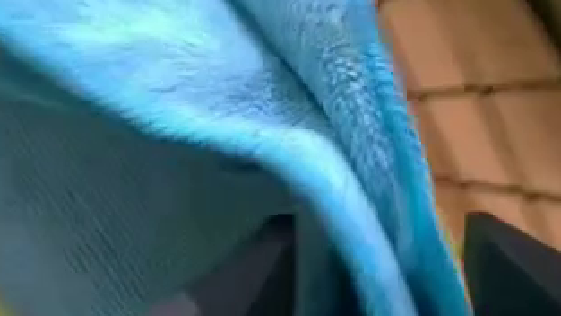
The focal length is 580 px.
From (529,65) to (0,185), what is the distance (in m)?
0.199

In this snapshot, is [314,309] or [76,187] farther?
[76,187]

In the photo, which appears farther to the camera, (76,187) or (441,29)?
(441,29)

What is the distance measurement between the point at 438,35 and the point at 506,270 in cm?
16.0

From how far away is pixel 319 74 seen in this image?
0.109 meters

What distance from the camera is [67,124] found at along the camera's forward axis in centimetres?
13.9

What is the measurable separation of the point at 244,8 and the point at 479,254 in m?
0.069

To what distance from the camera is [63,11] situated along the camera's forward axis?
0.117 meters

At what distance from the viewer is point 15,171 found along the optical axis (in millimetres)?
146

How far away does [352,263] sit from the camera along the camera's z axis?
0.093 meters

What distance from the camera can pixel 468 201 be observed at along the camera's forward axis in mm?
239

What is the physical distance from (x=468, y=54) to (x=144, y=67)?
0.517 ft

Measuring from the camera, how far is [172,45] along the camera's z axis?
0.117m

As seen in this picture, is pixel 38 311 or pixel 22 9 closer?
pixel 22 9

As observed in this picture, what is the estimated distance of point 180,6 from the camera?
12.2 cm

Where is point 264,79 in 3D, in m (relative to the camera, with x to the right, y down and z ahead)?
(-0.003, -0.016, 0.116)

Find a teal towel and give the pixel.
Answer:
(162, 119)

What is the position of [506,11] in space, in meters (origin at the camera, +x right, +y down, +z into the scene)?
(0.093, -0.060, 0.230)
